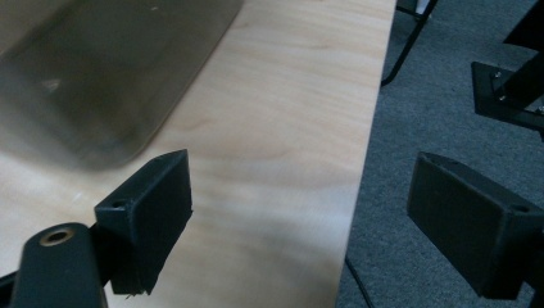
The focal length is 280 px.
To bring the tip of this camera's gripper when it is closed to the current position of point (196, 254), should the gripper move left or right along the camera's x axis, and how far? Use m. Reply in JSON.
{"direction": "left", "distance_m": 0.042}

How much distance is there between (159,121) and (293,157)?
7.9cm

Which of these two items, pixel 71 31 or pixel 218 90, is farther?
pixel 218 90

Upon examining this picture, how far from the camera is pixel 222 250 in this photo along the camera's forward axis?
0.127m

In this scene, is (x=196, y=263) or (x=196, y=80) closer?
(x=196, y=263)

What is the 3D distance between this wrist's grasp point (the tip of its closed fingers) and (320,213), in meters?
0.039

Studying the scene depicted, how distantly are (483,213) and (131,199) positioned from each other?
0.079 m

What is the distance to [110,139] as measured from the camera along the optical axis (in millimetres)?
130

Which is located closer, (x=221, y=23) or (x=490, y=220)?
(x=490, y=220)

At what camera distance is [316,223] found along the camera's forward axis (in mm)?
137

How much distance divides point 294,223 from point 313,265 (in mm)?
21

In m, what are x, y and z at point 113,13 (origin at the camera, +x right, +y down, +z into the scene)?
(-0.060, -0.053, 0.104)

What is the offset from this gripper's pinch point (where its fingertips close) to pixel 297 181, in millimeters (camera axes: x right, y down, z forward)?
(5, 8, 36)

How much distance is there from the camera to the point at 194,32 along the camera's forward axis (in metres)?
0.165

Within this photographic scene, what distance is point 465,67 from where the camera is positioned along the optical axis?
1169 millimetres

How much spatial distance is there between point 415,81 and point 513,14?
0.839 metres

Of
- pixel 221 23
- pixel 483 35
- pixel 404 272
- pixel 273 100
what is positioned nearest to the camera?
pixel 273 100

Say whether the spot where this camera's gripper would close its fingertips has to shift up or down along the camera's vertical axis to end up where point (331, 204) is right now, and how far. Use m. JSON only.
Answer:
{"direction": "down", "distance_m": 0.019}

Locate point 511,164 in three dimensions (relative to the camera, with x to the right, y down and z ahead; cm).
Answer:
(79.9, 3.7, 92.3)

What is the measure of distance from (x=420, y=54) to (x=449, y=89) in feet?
0.688

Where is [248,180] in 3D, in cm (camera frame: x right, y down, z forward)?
(-1.2, 1.4, 14.6)

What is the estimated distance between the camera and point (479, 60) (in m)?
1.196

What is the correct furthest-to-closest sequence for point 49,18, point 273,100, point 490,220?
point 273,100 → point 49,18 → point 490,220

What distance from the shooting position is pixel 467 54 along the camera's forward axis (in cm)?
121.5

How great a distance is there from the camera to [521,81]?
1008 mm

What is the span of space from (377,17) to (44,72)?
235 mm

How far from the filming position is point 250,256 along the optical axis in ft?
0.415
